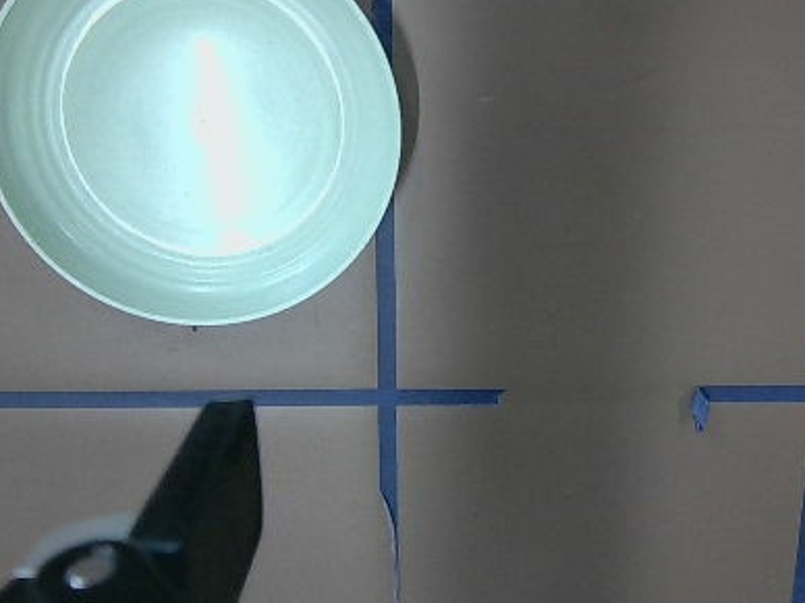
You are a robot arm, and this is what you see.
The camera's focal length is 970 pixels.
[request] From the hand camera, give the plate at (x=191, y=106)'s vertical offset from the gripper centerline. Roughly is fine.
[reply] Nudge it 1 centimeter up.
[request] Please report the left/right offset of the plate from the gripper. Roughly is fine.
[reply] About 16 centimeters to the left, I think.
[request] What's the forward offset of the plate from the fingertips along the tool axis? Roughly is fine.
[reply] Estimated 32 centimeters.
